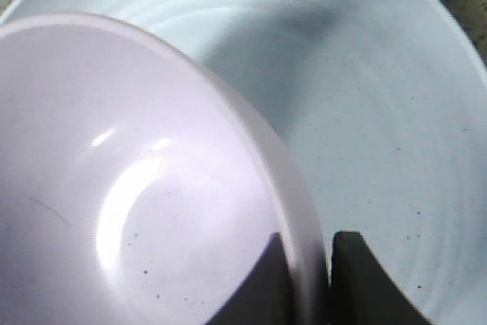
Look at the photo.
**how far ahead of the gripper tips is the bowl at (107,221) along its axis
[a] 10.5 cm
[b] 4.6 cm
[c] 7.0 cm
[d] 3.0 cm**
[b]

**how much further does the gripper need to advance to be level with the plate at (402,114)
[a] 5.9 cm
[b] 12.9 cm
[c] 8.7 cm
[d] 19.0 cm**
[c]

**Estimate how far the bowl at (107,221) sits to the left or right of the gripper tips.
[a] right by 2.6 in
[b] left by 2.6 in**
[b]

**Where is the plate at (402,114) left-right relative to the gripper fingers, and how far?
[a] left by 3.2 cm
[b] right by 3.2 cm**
[b]

